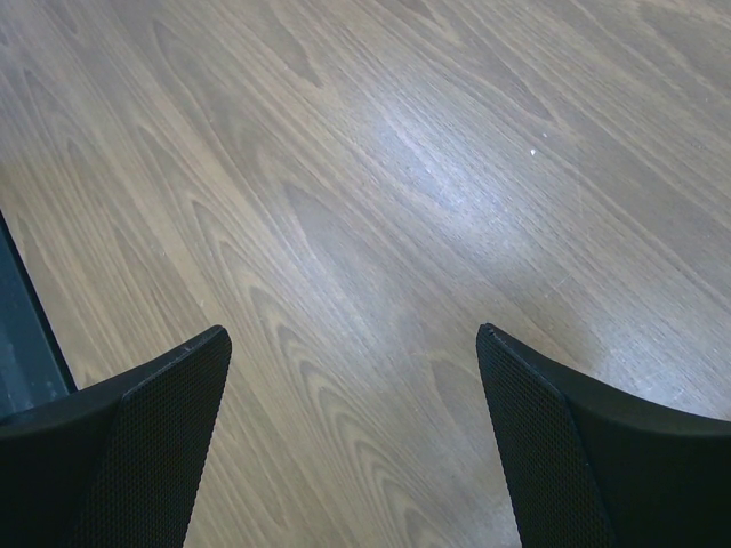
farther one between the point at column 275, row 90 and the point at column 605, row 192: the point at column 275, row 90
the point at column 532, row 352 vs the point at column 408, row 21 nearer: the point at column 532, row 352
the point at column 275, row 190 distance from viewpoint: 31.6 cm
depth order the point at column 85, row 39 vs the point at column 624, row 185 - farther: the point at column 85, row 39
